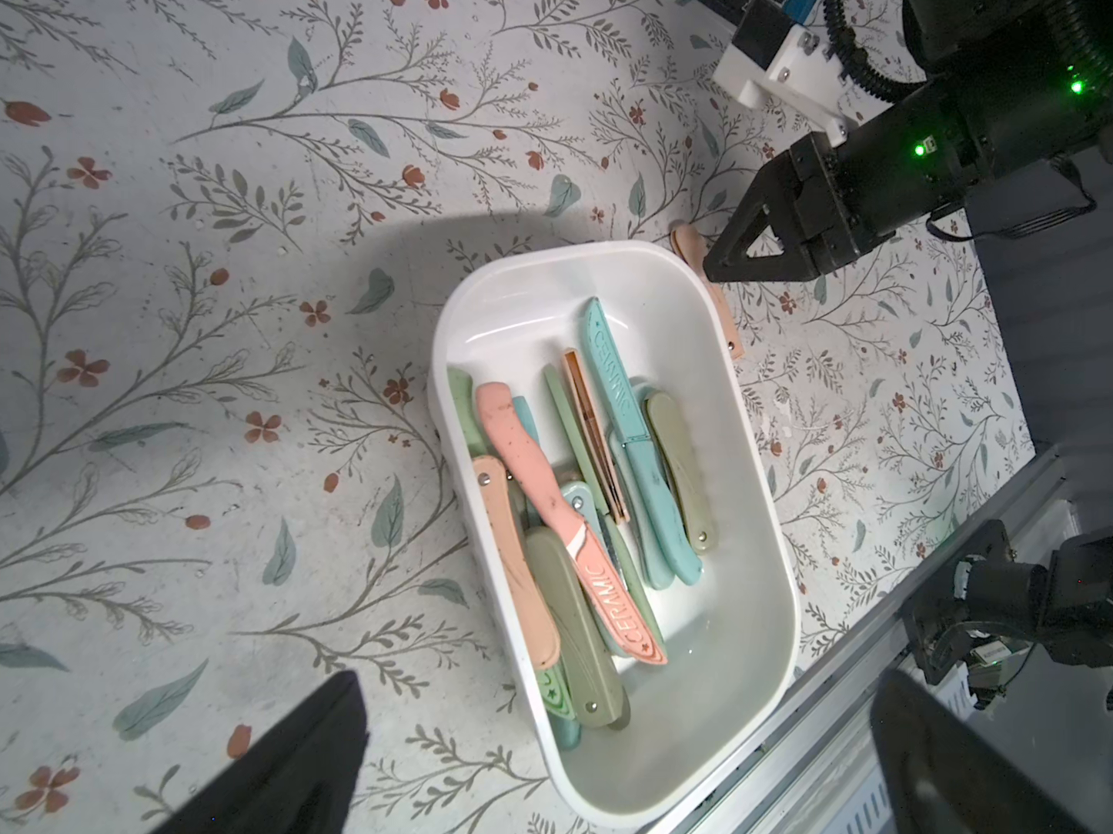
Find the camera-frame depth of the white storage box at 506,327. Looks like 29.1 cm.
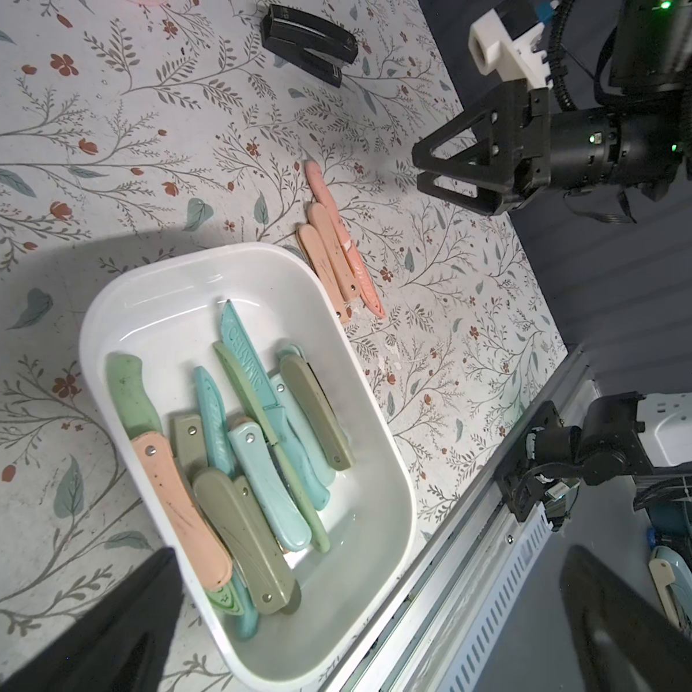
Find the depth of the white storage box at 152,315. Looks like 26.9 cm.
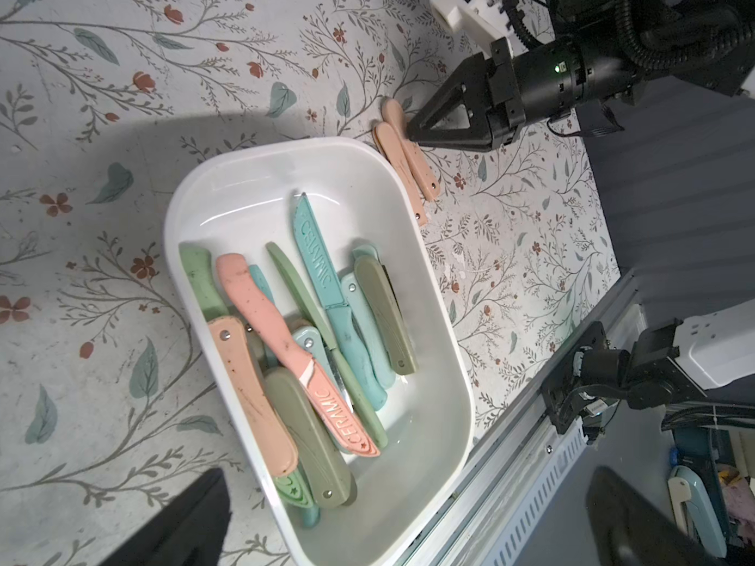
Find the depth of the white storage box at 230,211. Looks like 25.2 cm.
